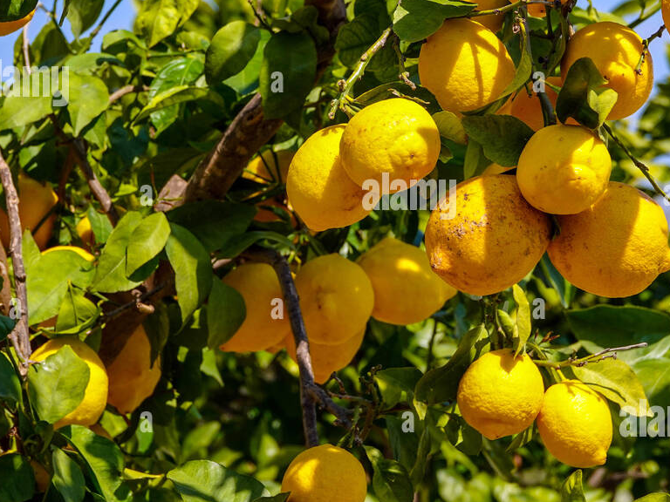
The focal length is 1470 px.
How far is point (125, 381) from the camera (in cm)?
148.0
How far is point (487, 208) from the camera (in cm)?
101.3
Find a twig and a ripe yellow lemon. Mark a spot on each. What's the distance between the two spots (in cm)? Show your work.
Twig: pixel (16, 253), depth ≈ 128.1 cm
Ripe yellow lemon: pixel (613, 245), depth ≈ 101.8 cm
Offset across the image ≈ 48.4 cm
Depth offset = 128.1 - 101.8 = 26.3 cm
Distance = √(offset across the image² + depth offset²) = √(48.4² + 26.3²) = 55.1 cm
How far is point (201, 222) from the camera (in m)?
1.390
